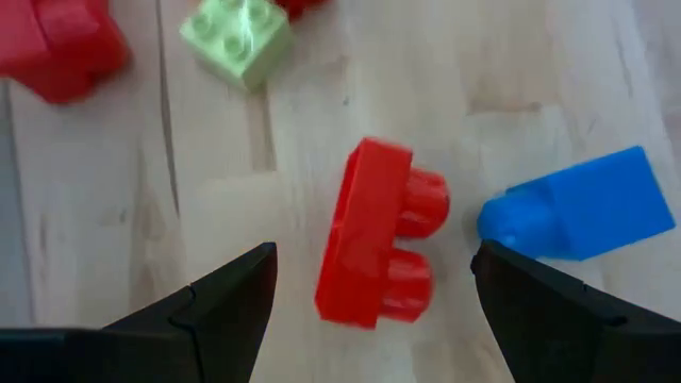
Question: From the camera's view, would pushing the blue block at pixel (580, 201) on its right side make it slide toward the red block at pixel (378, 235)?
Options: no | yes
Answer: yes

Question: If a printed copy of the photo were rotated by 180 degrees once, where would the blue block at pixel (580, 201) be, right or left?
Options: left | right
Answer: left

